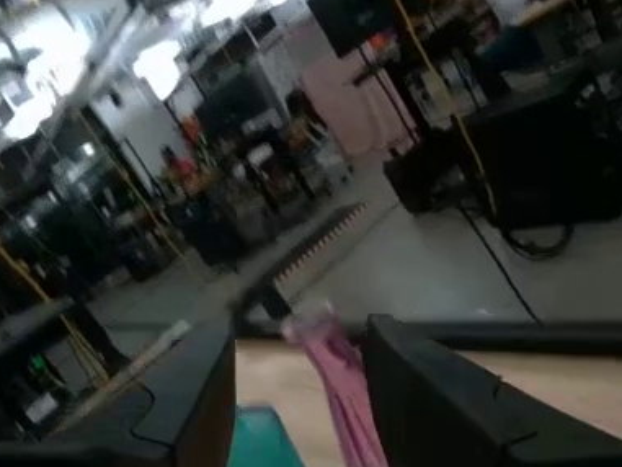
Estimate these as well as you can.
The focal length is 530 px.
Operator: For this image, determine the depth of the surface at (x=337, y=134). No need to be exact.
Robot: 5.2 m.
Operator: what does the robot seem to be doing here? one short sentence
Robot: The gripper seems to be picking up or handling a soft-looking pink item at a table.
Operator: Check whether the distance from the camera to the surface at (x=137, y=231) is below 10 m. (yes/no)
Robot: yes
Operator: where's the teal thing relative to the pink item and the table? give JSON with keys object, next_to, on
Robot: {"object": "teal item", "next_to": "pink item", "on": "table"}
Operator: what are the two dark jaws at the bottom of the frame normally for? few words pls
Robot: gripping and holding objects
Operator: Estimate the camera's range to the surface at (x=443, y=82). No need to be exact.
Robot: Its depth is about 3.0 m.
